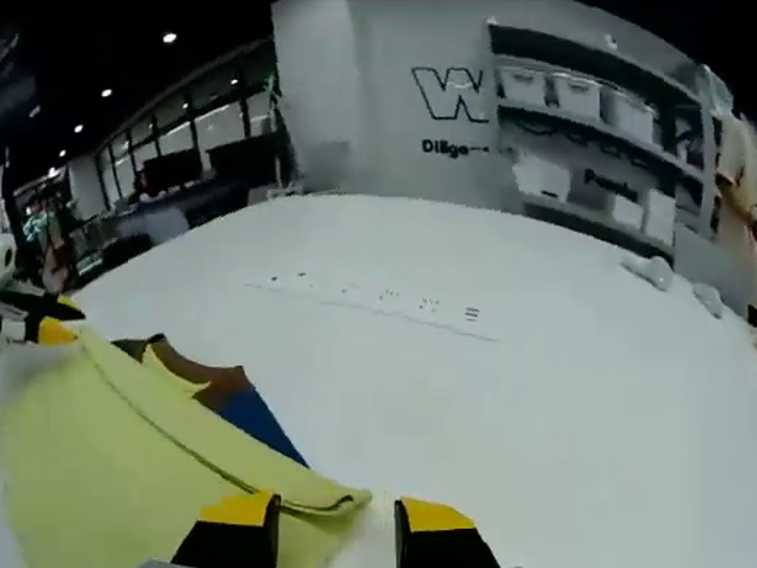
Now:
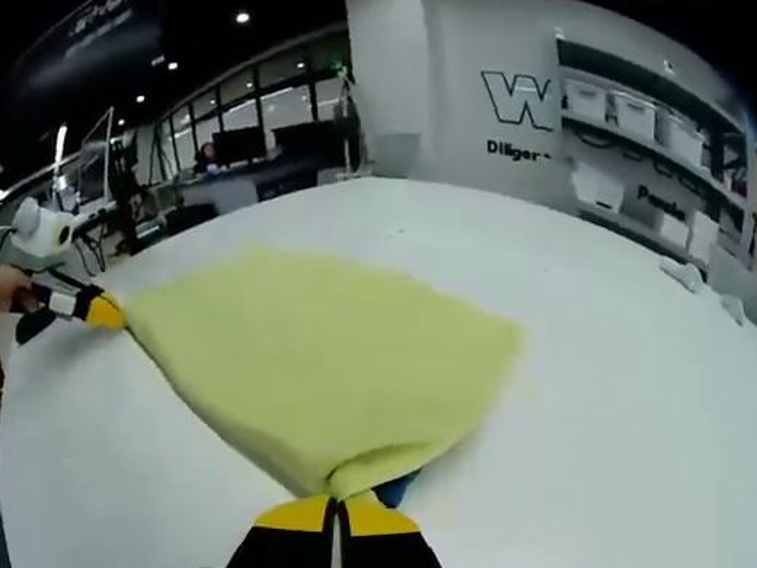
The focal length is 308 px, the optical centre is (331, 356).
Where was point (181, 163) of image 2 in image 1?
[122, 191]
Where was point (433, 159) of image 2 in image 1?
[366, 166]
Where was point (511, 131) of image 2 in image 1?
[447, 128]
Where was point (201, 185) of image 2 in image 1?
[136, 216]
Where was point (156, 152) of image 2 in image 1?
[98, 181]
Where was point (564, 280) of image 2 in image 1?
[488, 320]
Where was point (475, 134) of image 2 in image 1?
[409, 135]
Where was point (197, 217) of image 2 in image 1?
[133, 249]
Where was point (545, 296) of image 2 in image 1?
[450, 361]
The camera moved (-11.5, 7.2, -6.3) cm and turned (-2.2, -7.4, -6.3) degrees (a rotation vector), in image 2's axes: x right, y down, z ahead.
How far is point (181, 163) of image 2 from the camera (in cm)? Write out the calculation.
Same point in image 1: (122, 191)
Lens distortion: too large to triangulate
Depth ≈ 447.5 cm
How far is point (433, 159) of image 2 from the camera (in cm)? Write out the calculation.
Same point in image 1: (366, 166)
Lens distortion: too large to triangulate
Depth ≈ 194.6 cm
